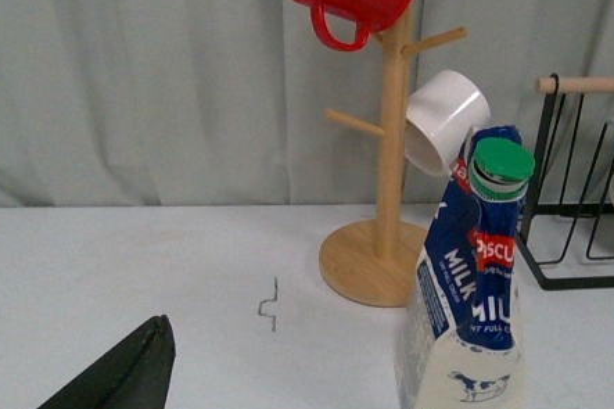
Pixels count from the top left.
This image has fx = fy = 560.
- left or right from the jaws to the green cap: Right
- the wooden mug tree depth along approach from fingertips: 0.34 m
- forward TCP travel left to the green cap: 0.16 m
